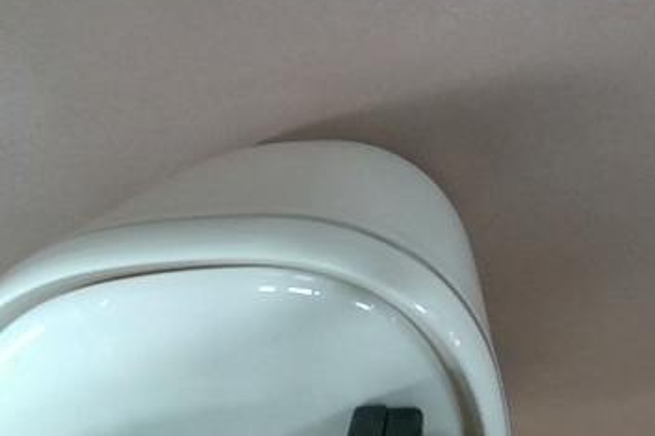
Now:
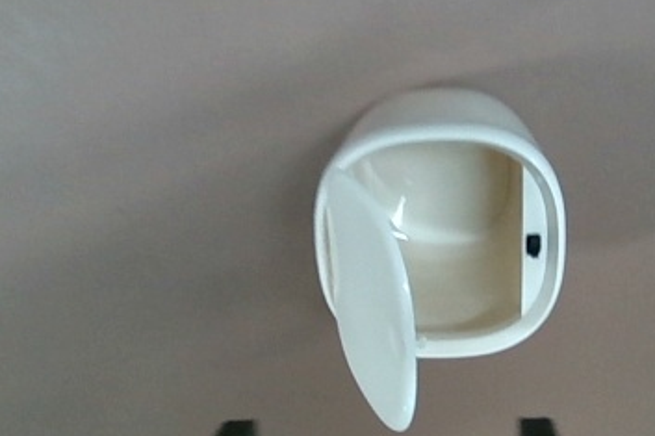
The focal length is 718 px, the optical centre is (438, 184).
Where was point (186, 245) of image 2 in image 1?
out of view
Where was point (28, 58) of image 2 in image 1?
out of view
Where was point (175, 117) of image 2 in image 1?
out of view
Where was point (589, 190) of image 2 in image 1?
[565, 317]
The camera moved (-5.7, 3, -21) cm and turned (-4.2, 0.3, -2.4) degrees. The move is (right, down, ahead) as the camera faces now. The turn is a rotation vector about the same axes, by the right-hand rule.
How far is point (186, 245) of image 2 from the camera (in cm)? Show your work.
Match in image 1: out of view, so can't triangulate
Depth by eye ≈ 51.6 cm
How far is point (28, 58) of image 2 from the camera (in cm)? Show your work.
Match in image 1: out of view, so can't triangulate
Depth by eye ≈ 47.1 cm
